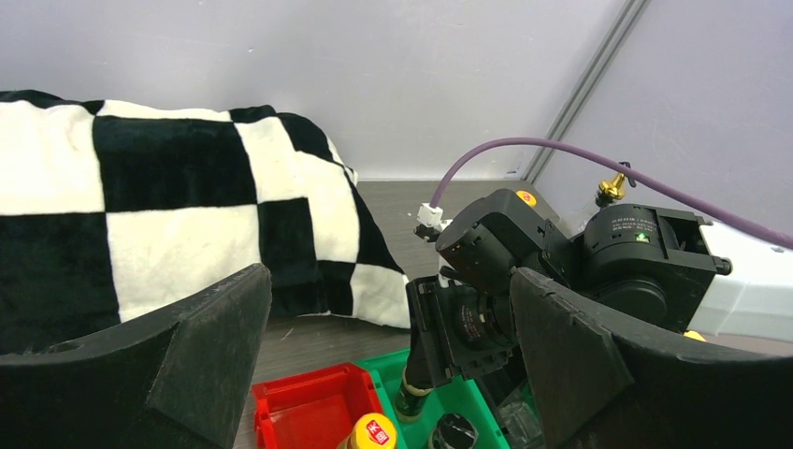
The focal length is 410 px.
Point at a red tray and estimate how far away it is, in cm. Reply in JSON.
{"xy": [312, 404], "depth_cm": 48.5}
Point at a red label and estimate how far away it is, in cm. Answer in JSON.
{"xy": [372, 427], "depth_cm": 29.7}
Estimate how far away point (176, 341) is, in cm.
8.6
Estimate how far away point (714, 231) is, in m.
0.255
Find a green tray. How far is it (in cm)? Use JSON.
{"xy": [455, 398], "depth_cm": 50.0}
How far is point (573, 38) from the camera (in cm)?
82.1
